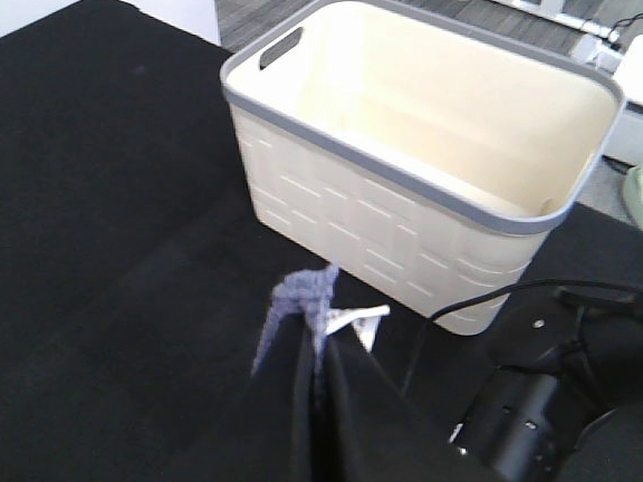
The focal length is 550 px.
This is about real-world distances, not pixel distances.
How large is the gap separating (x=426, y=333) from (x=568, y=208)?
0.725 ft

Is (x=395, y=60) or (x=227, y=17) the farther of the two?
(x=227, y=17)

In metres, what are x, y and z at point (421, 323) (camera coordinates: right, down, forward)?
(0.108, 0.089, 0.608)

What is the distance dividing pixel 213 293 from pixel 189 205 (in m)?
0.14

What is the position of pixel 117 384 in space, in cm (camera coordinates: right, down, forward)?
(-20.5, 14.4, 56.4)

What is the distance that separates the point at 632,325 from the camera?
1.089ft

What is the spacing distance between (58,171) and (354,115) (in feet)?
1.36

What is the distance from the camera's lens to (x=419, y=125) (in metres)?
0.71

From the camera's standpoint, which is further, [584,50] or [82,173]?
[584,50]

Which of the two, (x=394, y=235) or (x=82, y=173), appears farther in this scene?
(x=82, y=173)

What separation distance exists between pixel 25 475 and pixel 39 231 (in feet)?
0.97

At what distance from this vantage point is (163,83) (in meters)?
0.88

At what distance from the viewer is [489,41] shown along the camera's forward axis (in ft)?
1.92

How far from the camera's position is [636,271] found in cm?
65.5

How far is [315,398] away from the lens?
0.10 meters

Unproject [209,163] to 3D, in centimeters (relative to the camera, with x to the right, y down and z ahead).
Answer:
(-15.7, -10.9, 76.4)

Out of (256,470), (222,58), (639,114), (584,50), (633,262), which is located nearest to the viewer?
(256,470)

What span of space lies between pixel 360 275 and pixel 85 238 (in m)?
0.34

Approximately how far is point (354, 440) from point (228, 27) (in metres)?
2.63

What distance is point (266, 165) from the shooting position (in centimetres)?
58.6

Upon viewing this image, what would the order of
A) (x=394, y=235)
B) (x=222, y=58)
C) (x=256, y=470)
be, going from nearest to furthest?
(x=256, y=470)
(x=394, y=235)
(x=222, y=58)

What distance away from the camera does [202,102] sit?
853 mm

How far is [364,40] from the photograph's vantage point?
0.68 m
